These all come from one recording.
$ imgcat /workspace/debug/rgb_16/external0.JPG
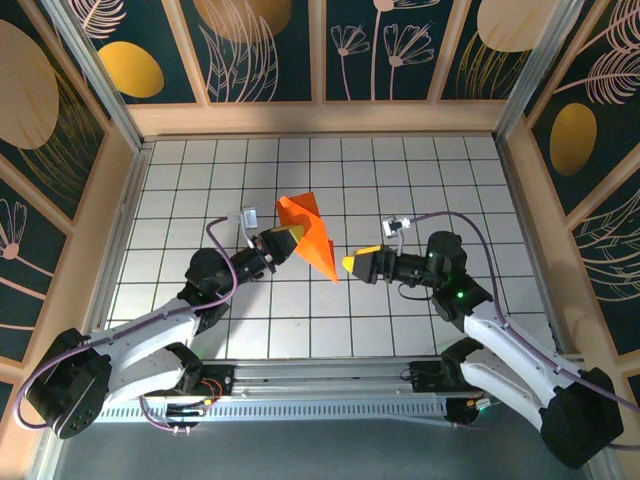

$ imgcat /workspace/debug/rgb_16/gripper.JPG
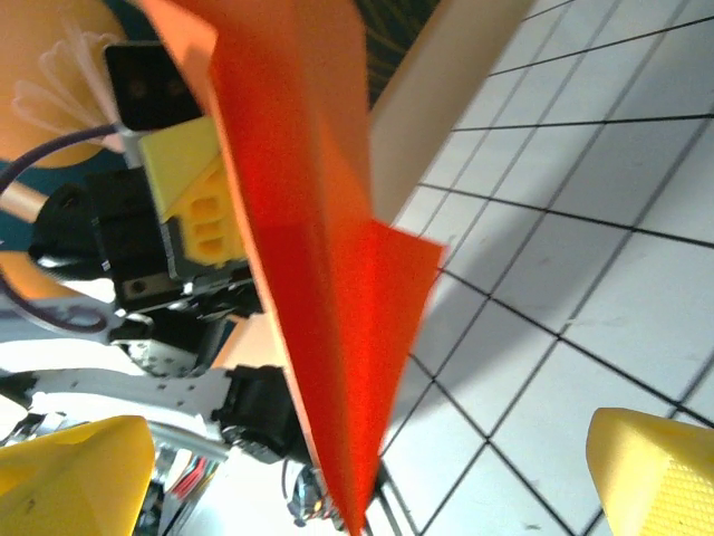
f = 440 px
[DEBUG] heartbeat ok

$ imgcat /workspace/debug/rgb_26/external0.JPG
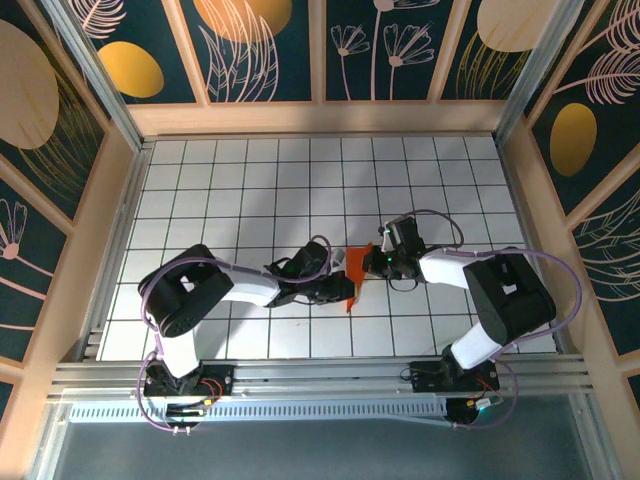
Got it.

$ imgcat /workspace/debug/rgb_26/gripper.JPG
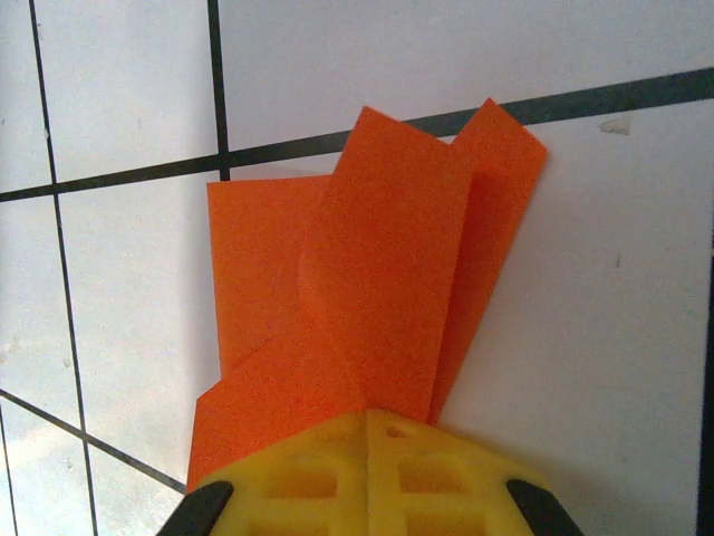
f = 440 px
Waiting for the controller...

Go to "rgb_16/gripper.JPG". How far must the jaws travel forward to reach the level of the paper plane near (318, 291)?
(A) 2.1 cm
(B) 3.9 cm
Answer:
B
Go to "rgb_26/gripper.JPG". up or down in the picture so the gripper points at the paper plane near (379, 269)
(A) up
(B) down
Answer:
A
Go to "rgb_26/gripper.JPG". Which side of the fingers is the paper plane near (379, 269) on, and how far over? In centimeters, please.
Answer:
Right: 0.2 cm
